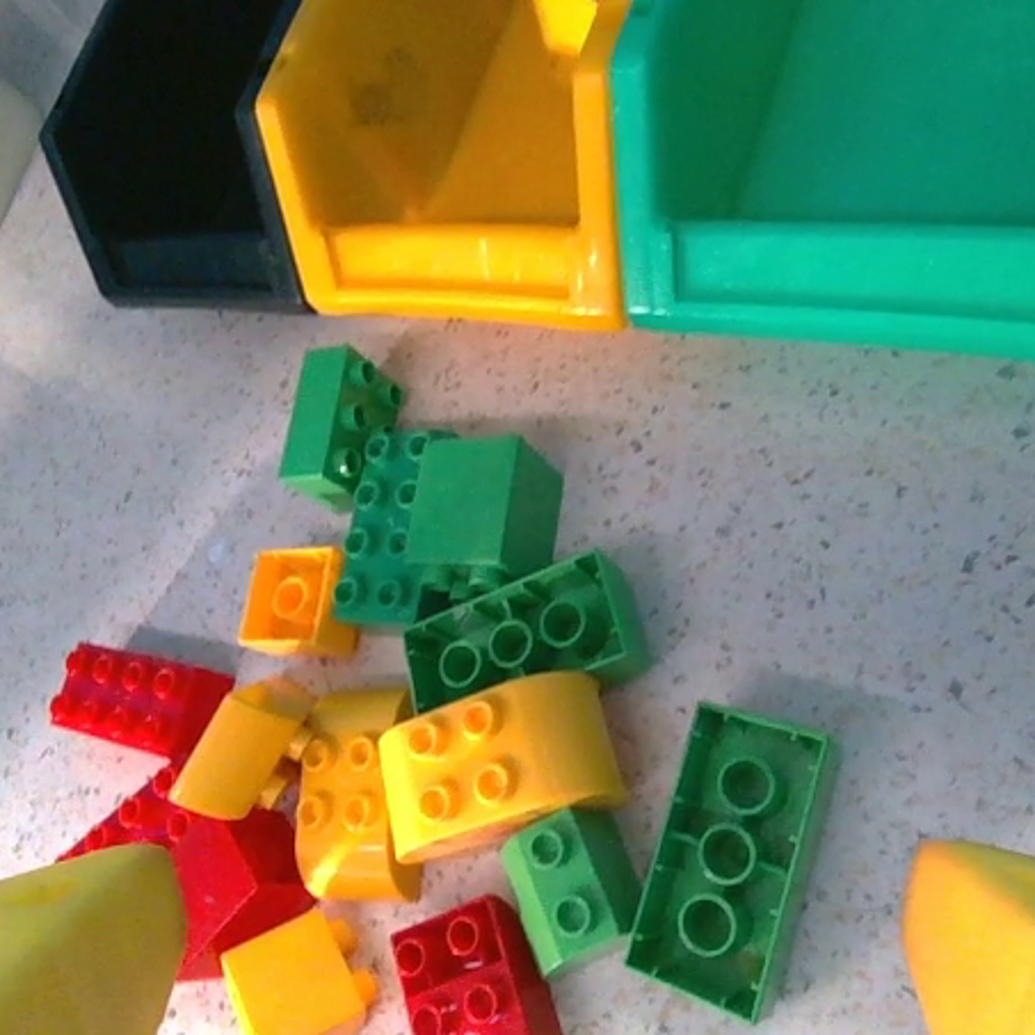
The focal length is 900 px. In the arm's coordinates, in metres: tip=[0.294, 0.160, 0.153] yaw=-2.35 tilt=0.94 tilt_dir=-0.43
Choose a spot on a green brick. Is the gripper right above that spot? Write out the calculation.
Green brick: at (748, 805)
Going straight down, the gripper lands at: (781, 914)
Gap right in the picture ≈ -0.006 m
Gap up in the picture ≈ 0.024 m
Picture right, in the arm's axes = (cos(yaw), sin(yaw)) = (cos(-2.35), sin(-2.35)) = (-0.703, -0.711)
Picture up, in the arm's axes = (-sin(yaw), cos(yaw)) = (0.711, -0.703)
Move = gap right × picture right + gap up × picture up = -0.006 × (-0.703, -0.711) + 0.024 × (0.711, -0.703) = (0.021, -0.013) m
New position = tip + move = (0.294, 0.160) + (0.021, -0.013) = (0.315, 0.147) m
Distance to move = √(0.021² + (-0.013)²) = 0.025 m
Lined up (within 0.02 m)? 0.025 ≥ 0.02, so no
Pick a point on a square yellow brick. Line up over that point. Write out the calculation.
Square yellow brick: at (298, 995)
Going straight down, the gripper lands at: (781, 914)
Gap right in the picture ≈ -0.129 m
Gap up in the picture ≈ -0.019 m
Picture right, in the arm's axes = (cos(yaw), sin(yaw)) = (cos(-2.35), sin(-2.35)) = (-0.703, -0.711)
Picture up, in the arm's axes = (-sin(yaw), cos(yaw)) = (0.711, -0.703)
Move = gap right × picture right + gap up × picture up = -0.129 × (-0.703, -0.711) + (-0.019) × (0.711, -0.703) = (0.077, 0.105) m
New position = tip + move = (0.294, 0.160) + (0.077, 0.105) = (0.371, 0.265) m
Distance to move = √(0.077² + 0.105²) = 0.130 m
Lined up before moving (within 0.02 m)? 0.130 ≥ 0.02, so no
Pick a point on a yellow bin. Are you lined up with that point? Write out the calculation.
Yellow bin: at (435, 131)
Going straight down, the gripper lands at: (781, 914)
Gap right in the picture ≈ -0.094 m
Gap up in the picture ≈ 0.271 m
Picture right, in the arm's axes = (cos(yaw), sin(yaw)) = (cos(-2.35), sin(-2.35)) = (-0.703, -0.711)
Picture up, in the arm's axes = (-sin(yaw), cos(yaw)) = (0.711, -0.703)
Move = gap right × picture right + gap up × picture up = -0.094 × (-0.703, -0.711) + 0.271 × (0.711, -0.703) = (0.259, -0.124) m
New position = tip + move = (0.294, 0.160) + (0.259, -0.124) = (0.553, 0.036) m
Distance to move = √(0.259² + (-0.124)²) = 0.287 m
Lined up (within 0.02 m)? 0.287 ≥ 0.02, so no
